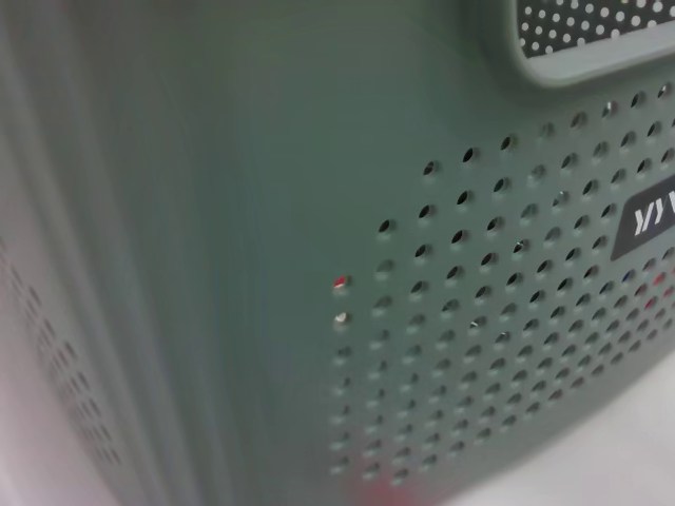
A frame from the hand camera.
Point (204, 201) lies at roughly 107 millimetres from the camera.
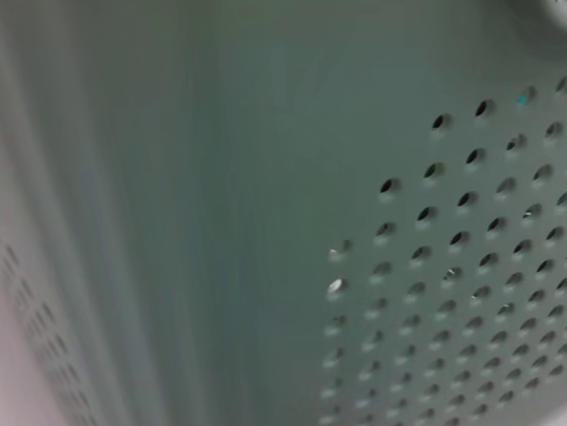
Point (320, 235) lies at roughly 117 millimetres from the camera.
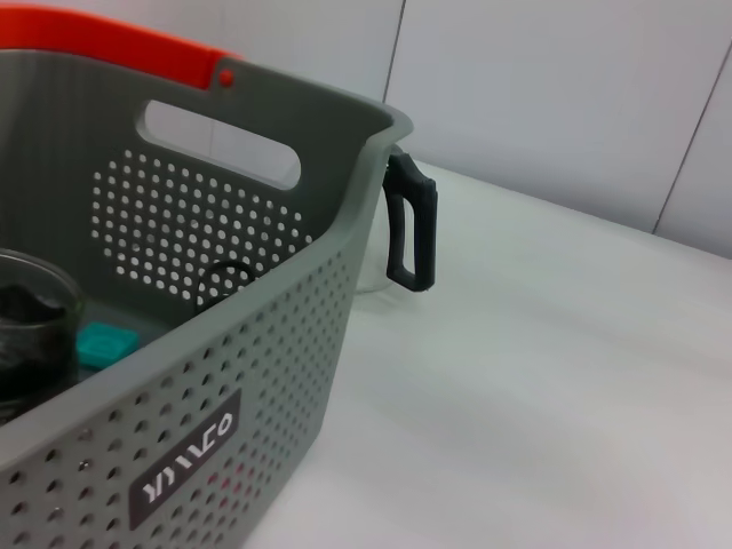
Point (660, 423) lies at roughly 508 millimetres from the camera.
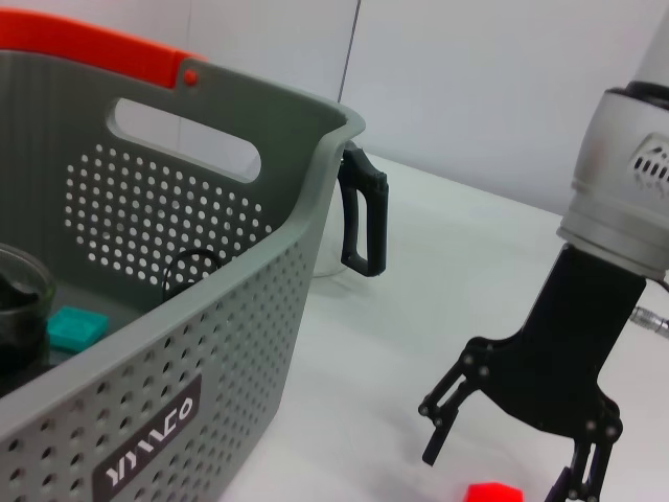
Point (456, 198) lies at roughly 870 millimetres from the camera.
